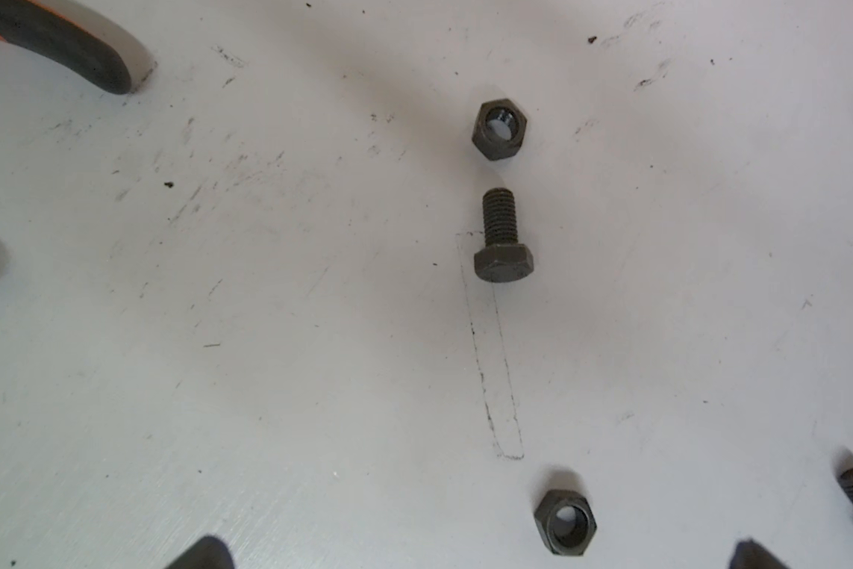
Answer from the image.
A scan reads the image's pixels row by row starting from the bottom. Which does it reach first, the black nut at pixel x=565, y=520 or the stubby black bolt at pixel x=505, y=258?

the black nut

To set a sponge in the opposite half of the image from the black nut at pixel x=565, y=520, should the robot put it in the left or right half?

left

